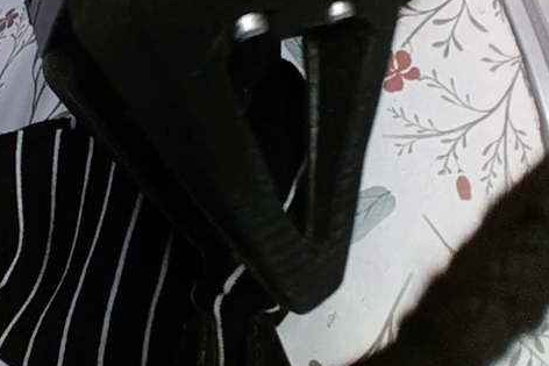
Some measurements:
Measured at the fingertips, my distance to the floral cloth at x=455, y=138 is 94 mm.
